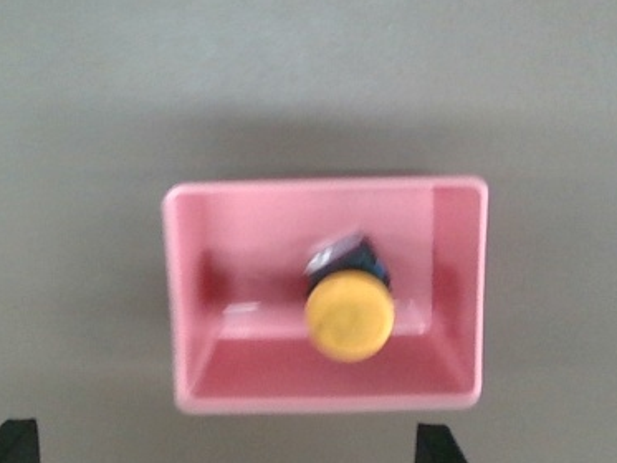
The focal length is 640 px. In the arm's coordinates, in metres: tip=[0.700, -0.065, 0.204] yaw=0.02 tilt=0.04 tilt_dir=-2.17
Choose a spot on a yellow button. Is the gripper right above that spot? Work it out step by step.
Yellow button: pixel (349, 305)
Going straight down, the gripper lands at: (262, 257)
Gap right in the image ≈ 0.042 m
Gap up in the image ≈ -0.004 m
Image right, in the arm's axes = (cos(yaw), sin(yaw)) = (cos(0.02), sin(0.02)) = (1.000, 0.020)
Image up, in the arm's axes = (-sin(yaw), cos(yaw)) = (-0.020, 1.000)
Move = gap right × image right + gap up × image up = 0.042 × (1.000, 0.020) + (-0.004) × (-0.020, 1.000) = (0.042, -0.003) m
Target = tip + move = (0.700, -0.065) + (0.042, -0.003) = (0.742, -0.068) m
Length of the move = √(0.042² + (-0.003)²) = 0.042 m
Lined up (within 0.02 m)? 0.042 ≥ 0.02, so no
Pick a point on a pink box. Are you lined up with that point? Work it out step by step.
Pink box: pixel (243, 238)
Going straight down, the gripper lands at: (262, 257)
Gap right in the image ≈ -0.010 m
Gap up in the image ≈ 0.010 m
Image right, in the arm's axes = (cos(yaw), sin(yaw)) = (cos(0.02), sin(0.02)) = (1.000, 0.020)
Image up, in the arm's axes = (-sin(yaw), cos(yaw)) = (-0.020, 1.000)
Move = gap right × image right + gap up × image up = -0.010 × (1.000, 0.020) + 0.010 × (-0.020, 1.000) = (-0.010, 0.010) m
Target = tip + move = (0.700, -0.065) + (-0.010, 0.010) = (0.690, -0.055) m
Length of the move = √((-0.010)² + 0.010²) = 0.014 m
Lined up (within 0.02 m)? 0.014 < 0.02, so yes
